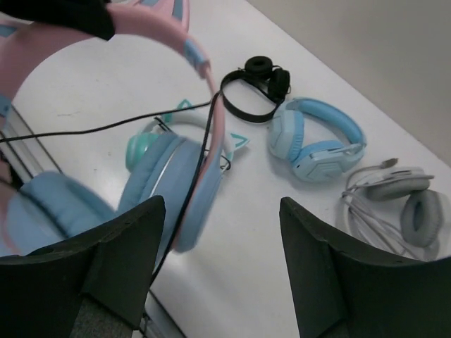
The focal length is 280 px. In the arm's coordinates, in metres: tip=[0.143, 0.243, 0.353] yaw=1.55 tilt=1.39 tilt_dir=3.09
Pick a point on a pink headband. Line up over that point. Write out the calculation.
Pink headband: at (35, 41)
Going straight down, the gripper lands at: (191, 282)
Gap right in the image ≈ -0.138 m
Gap up in the image ≈ 0.119 m
Image right, in the arm's axes = (cos(yaw), sin(yaw)) = (cos(1.55), sin(1.55)) = (0.021, 1.000)
Image up, in the arm's axes = (-sin(yaw), cos(yaw)) = (-1.000, 0.021)
Move = gap right × image right + gap up × image up = -0.138 × (0.021, 1.000) + 0.119 × (-1.000, 0.021) = (-0.122, -0.136) m
Target = tip + move = (0.143, 0.243) + (-0.122, -0.136) = (0.021, 0.107) m
Length of the move = √((-0.122)² + (-0.136)²) = 0.183 m
Already lined up (within 0.02 m)? 0.183 ≥ 0.02, so no
